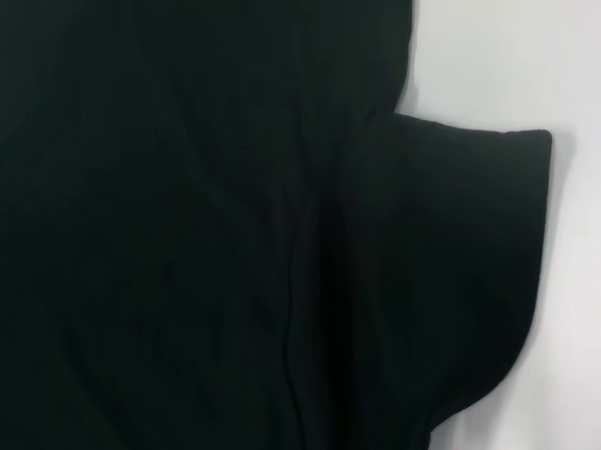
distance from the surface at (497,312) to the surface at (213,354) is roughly 14.9 centimeters
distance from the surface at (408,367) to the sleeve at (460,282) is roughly 4.8 centimeters
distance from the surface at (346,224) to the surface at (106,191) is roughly 17.4 centimeters
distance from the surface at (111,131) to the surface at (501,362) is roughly 29.1 centimeters
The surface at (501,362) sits 26.3 centimeters from the camera.
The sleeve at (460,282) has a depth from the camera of 27.6 centimeters.
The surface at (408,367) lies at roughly 27.3 centimeters from the camera.
